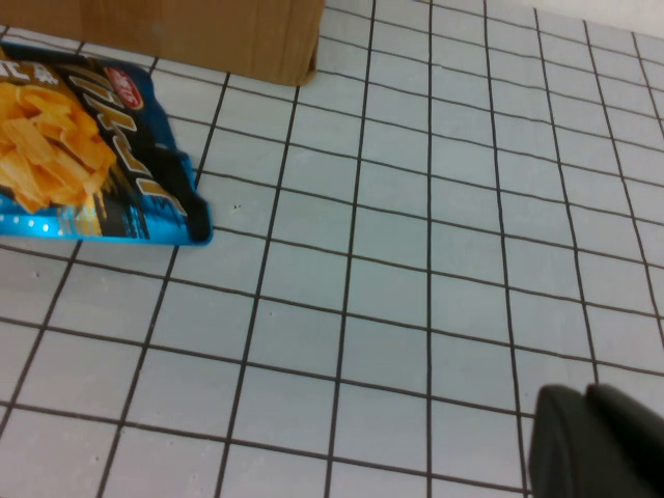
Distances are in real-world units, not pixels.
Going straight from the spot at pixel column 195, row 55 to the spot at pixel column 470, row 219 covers 8.3 in.
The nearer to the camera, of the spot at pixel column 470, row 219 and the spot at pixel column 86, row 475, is the spot at pixel column 86, row 475.
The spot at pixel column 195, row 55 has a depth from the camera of 16.5 in.
